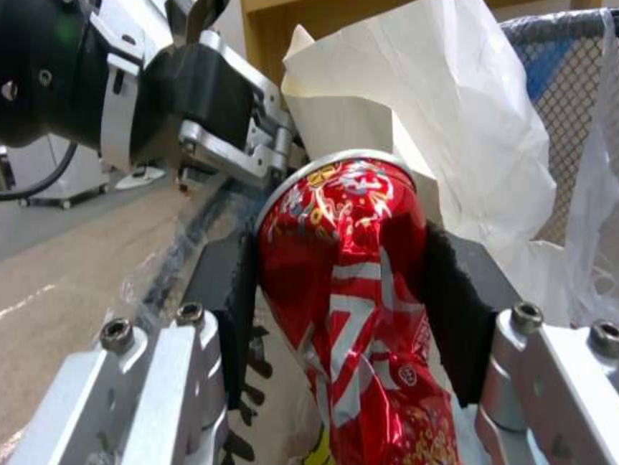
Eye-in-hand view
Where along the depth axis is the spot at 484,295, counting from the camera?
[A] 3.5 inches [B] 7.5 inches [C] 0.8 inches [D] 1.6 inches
[A]
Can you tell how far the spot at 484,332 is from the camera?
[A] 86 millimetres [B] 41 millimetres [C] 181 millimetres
[A]
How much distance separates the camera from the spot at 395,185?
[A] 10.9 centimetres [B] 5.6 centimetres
[A]
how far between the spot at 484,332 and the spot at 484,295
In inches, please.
0.3 inches
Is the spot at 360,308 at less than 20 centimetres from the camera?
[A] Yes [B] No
[A]
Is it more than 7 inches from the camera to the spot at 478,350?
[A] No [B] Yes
[A]
